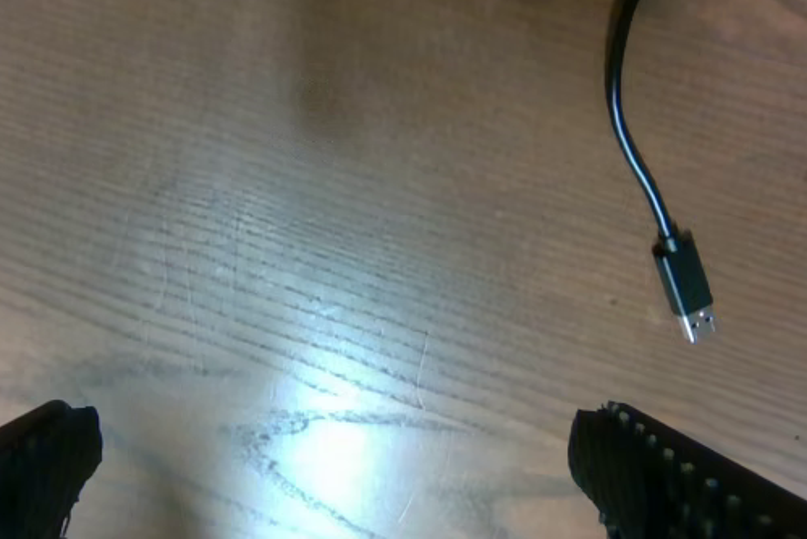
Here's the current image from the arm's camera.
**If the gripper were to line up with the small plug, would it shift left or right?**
Right

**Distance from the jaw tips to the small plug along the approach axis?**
5 in

